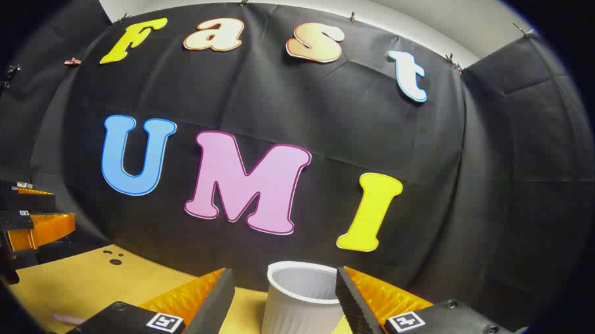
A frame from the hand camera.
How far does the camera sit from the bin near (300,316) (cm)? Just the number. 30.1
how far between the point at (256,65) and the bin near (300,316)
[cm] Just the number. 79.9
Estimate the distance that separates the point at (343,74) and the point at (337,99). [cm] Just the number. 12.1
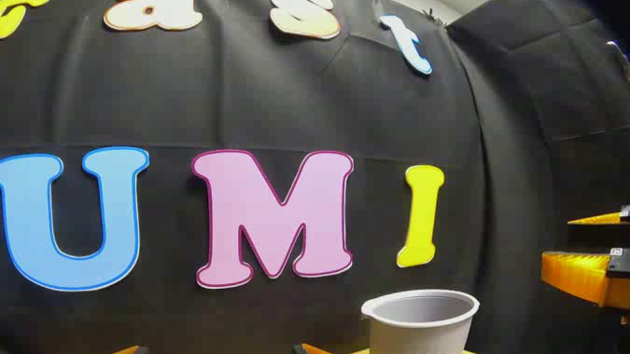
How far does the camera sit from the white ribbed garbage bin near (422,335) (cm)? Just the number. 43.1
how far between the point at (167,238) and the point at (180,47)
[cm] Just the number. 48.1
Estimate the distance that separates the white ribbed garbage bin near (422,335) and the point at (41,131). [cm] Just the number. 84.7
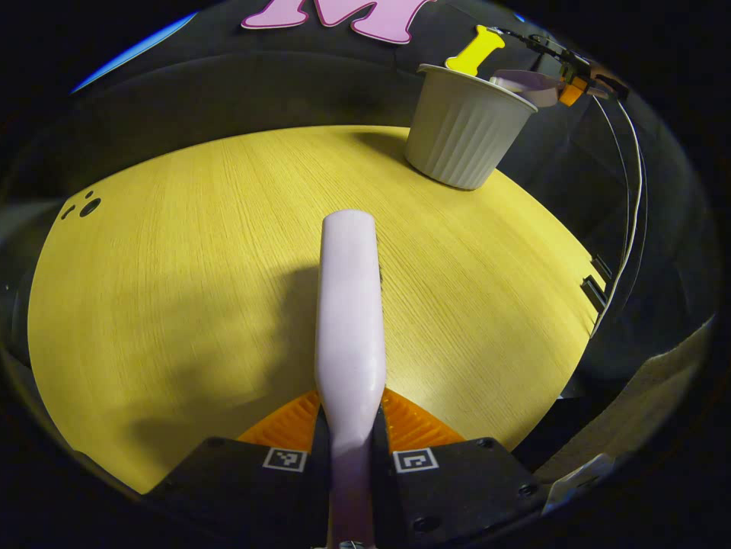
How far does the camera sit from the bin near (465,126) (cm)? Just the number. 28.5
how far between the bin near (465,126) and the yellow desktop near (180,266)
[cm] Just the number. 43.0
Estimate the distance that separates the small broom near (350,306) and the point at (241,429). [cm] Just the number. 13.8
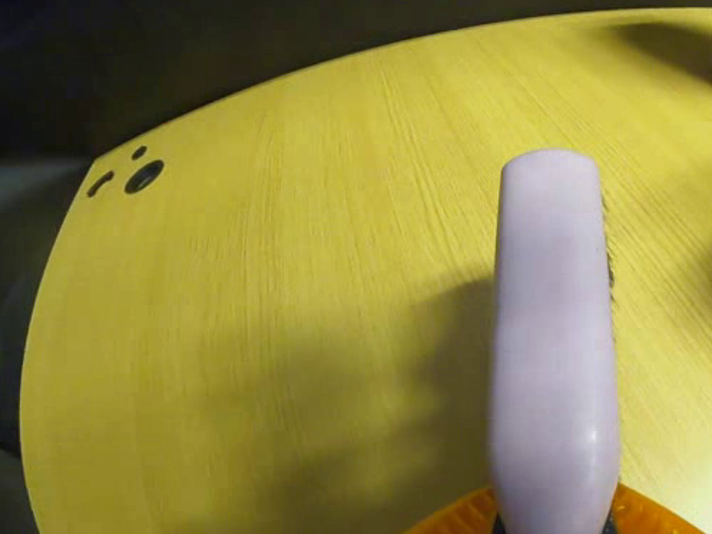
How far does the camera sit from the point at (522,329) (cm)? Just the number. 11.4
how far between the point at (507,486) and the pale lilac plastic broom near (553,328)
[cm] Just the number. 4.9
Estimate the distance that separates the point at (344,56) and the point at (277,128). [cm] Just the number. 16.0
